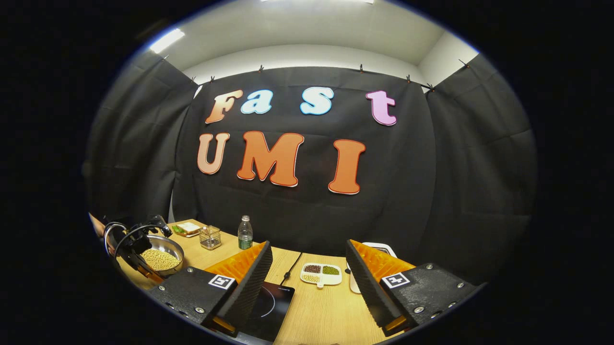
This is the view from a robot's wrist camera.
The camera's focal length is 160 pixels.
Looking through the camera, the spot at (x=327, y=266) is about fifty-five centimetres away.
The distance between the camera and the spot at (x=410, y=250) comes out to sixty-four centimetres.
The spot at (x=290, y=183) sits seventy-four centimetres from the camera.
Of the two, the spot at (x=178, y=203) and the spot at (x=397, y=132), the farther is the spot at (x=178, y=203).
